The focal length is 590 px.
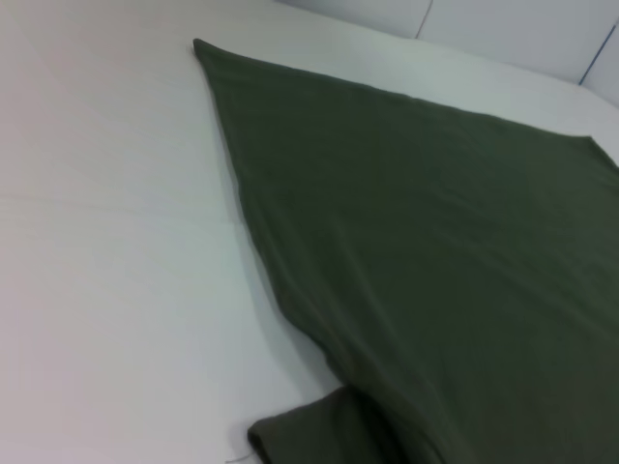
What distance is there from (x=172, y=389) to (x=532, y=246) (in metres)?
0.324

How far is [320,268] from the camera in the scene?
33.8 centimetres

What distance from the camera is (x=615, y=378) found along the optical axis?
0.346m

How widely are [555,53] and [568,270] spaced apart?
2.503ft

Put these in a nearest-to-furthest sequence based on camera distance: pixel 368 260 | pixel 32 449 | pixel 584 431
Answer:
pixel 32 449 → pixel 584 431 → pixel 368 260

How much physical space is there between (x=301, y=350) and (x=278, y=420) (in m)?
0.046

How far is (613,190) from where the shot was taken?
0.644 metres

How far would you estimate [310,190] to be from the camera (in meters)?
0.415

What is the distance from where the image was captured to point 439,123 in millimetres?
635

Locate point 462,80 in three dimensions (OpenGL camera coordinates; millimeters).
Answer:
(224, 219, -832)

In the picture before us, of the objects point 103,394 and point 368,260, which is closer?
point 103,394

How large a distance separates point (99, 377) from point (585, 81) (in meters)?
1.141

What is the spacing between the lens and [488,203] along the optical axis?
0.504 meters

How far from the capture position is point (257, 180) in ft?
1.323

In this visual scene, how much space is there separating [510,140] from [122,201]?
1.575ft

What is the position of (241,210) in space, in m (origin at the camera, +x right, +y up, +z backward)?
(-0.039, 0.016, -0.368)

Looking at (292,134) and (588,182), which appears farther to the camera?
(588,182)

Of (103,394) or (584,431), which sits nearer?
(103,394)

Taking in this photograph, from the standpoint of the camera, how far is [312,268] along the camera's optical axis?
1.102ft

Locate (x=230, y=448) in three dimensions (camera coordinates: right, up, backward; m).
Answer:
(-0.028, -0.080, -0.225)

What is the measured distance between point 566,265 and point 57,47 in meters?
0.432

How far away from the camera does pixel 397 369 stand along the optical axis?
28.0cm

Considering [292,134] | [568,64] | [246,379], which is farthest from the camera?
[568,64]
